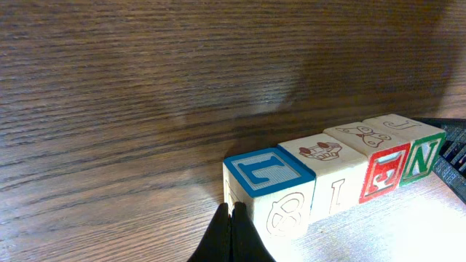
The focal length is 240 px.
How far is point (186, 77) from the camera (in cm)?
9.1
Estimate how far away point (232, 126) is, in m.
0.107
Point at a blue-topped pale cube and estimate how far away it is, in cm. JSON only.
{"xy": [267, 182], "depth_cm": 9.4}
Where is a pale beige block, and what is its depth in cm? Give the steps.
Pixel: (333, 160)
Endpoints: (316, 135), (346, 209)
Size in the image = √((346 - 316)² + (209 - 135)²) = 80 px
Physical size ≈ 3.8 cm
Depth = focal length × physical size / size in the image = 240 × 3.8 / 80 = 11.4 cm
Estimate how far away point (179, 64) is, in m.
0.088
